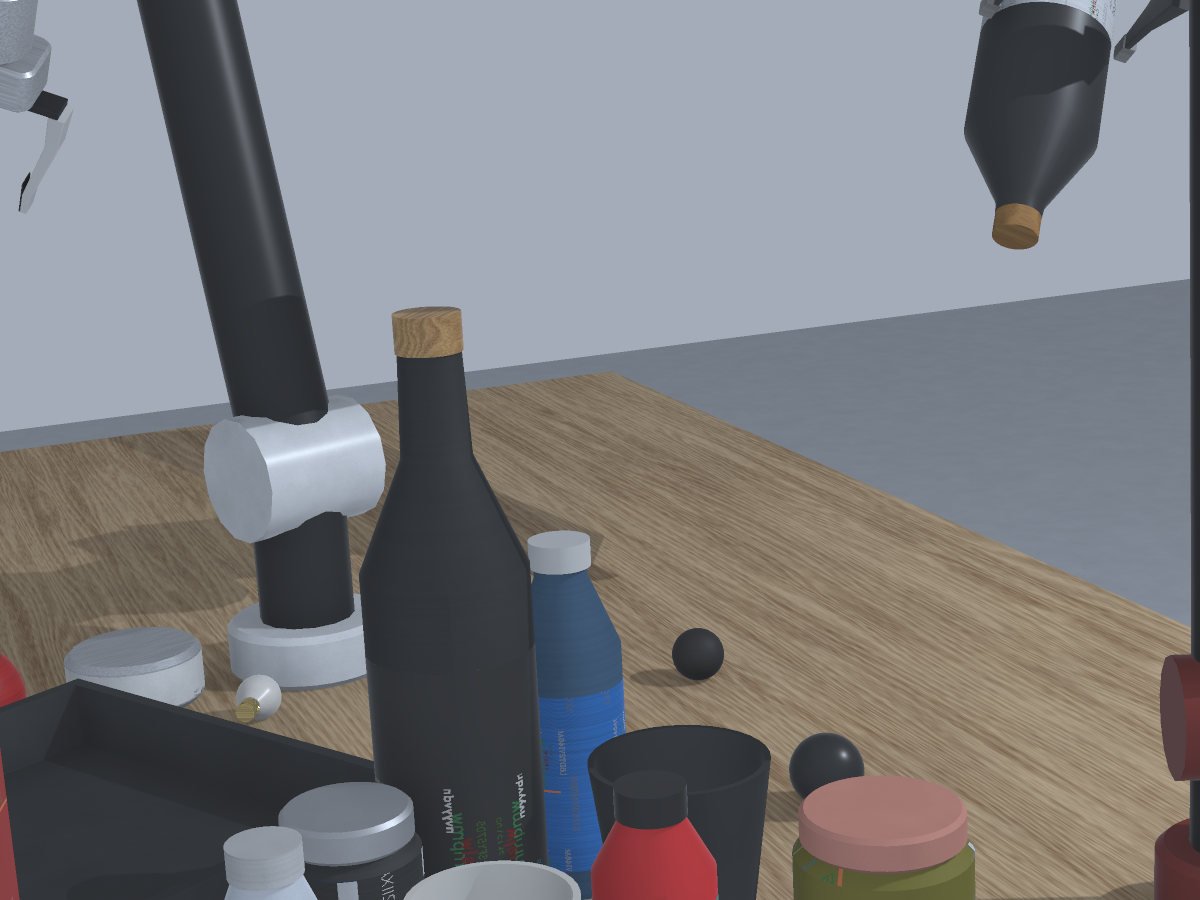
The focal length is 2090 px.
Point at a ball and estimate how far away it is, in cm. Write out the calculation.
Position in the image: (698, 654)
Endpoints: (672, 654), (723, 654)
Size in pixels = 723 - 672 = 51 px
Real size ≈ 3.2 cm
Depth = focal length · real size / size in pixels = 2090 · 3.2 / 51 = 131.1 cm
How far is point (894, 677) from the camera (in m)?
1.294
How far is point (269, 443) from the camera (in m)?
1.291
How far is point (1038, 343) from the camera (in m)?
5.802
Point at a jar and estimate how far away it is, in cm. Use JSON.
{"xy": [357, 841], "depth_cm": 86.0}
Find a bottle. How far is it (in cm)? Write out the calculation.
Position in the image: (451, 625)
Endpoints: (361, 597), (530, 584)
Size in pixels = √((530 - 361)² + (597 - 584)²) = 169 px
Real size ≈ 7.4 cm
Depth = focal length · real size / size in pixels = 2090 · 7.4 / 169 = 91.5 cm
